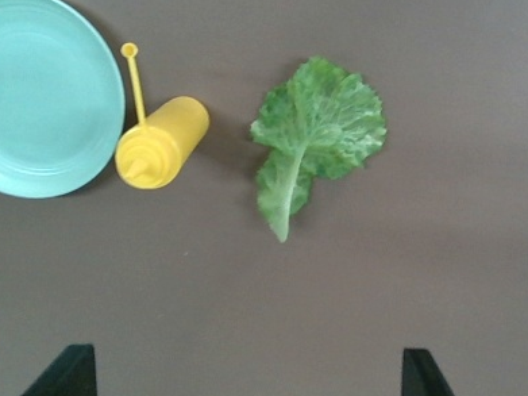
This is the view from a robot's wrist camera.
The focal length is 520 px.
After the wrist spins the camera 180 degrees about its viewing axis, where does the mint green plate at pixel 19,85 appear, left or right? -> Right
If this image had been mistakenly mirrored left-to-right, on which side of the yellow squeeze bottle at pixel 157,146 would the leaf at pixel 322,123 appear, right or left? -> Left
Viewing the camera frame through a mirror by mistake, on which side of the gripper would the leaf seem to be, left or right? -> Left
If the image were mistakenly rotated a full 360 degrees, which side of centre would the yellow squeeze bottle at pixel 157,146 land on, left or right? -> Left
